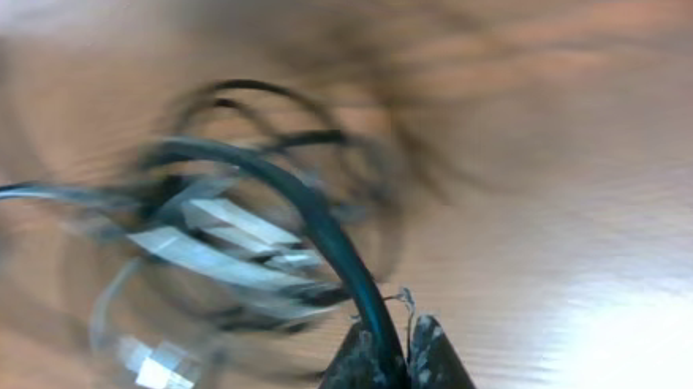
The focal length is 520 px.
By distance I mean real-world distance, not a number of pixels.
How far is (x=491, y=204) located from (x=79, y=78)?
485 mm

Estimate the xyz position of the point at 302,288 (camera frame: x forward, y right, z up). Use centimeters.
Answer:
(34.7, -2.8, -6.3)

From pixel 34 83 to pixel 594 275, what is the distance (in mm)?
674

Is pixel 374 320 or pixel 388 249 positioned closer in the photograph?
pixel 374 320

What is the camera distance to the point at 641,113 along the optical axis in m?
0.201

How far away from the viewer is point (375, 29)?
11.40 inches

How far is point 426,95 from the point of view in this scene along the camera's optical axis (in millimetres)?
271

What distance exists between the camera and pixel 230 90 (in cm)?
38.5

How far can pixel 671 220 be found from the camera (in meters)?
0.197

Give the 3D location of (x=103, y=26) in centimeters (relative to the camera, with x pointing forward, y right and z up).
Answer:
(51.4, -23.5, 16.4)

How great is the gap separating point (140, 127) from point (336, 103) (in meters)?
0.246

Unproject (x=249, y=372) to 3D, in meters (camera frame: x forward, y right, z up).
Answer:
(0.400, -0.073, -0.136)

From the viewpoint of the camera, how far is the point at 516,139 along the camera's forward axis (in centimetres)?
23.9

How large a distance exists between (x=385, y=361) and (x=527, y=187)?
0.181 meters

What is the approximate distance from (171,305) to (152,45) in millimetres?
230

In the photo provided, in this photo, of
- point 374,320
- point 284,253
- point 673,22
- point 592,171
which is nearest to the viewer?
point 374,320

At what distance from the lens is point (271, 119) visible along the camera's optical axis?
1.172 feet

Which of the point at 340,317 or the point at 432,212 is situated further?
the point at 340,317

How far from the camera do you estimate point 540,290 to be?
9.32 inches

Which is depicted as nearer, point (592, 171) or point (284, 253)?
point (592, 171)

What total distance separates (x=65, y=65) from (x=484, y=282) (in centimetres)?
53.1

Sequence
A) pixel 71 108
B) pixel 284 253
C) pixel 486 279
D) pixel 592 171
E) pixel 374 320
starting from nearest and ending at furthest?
pixel 374 320 < pixel 592 171 < pixel 486 279 < pixel 284 253 < pixel 71 108

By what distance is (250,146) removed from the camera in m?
0.375
